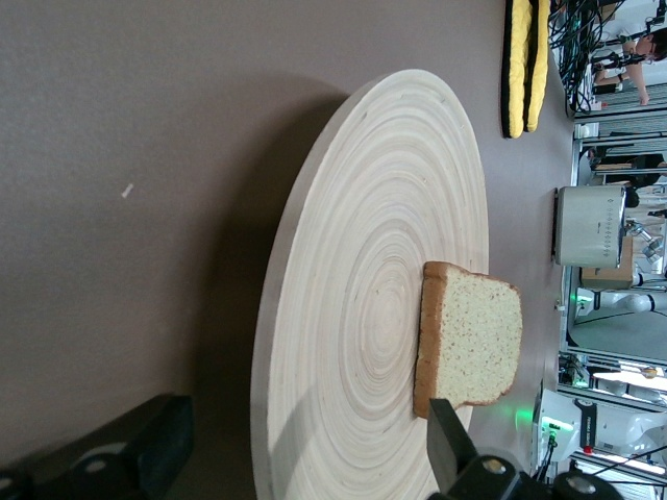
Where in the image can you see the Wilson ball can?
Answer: I don't see the Wilson ball can anywhere in the frame.
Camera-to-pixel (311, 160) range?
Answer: It's roughly 14.6 cm from the lens.
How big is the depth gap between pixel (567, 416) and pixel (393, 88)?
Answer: About 90.7 cm.
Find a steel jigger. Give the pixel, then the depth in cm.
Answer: I can't spot any steel jigger.
